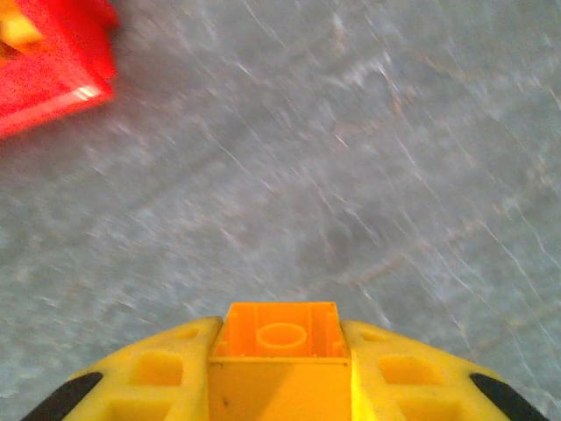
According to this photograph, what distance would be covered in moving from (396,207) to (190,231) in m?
0.107

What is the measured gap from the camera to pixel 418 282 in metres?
0.160

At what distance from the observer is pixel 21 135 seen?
208 millimetres

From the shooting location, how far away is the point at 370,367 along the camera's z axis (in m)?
0.067

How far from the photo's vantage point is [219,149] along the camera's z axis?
0.183m

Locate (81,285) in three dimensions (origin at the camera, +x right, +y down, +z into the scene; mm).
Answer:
(-116, 45, 195)

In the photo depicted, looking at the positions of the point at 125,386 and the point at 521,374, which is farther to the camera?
the point at 521,374

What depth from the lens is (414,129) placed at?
6.47 inches

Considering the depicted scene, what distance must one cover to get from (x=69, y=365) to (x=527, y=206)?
0.827 ft

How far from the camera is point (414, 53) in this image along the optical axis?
0.545 ft

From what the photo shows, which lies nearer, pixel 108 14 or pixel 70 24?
pixel 70 24

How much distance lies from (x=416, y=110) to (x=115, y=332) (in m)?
0.198

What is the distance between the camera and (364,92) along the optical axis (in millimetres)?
170

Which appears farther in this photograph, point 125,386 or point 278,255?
point 278,255

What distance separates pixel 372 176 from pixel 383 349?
10.7 centimetres

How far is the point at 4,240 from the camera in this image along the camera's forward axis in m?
0.206

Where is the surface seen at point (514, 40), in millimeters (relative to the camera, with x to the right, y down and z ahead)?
(107, -78, 158)

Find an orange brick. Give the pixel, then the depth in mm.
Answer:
(280, 338), 85 mm
